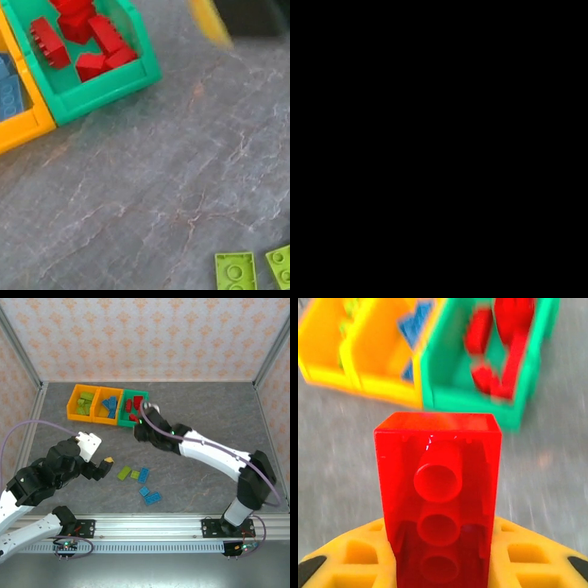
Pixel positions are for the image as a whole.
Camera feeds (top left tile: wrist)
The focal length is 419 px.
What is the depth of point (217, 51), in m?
0.480
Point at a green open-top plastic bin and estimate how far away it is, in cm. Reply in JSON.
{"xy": [107, 97], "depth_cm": 42.9}
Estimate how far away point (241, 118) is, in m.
0.431
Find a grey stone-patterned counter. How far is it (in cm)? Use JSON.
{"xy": [75, 253], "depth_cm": 38.8}
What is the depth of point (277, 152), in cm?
40.5
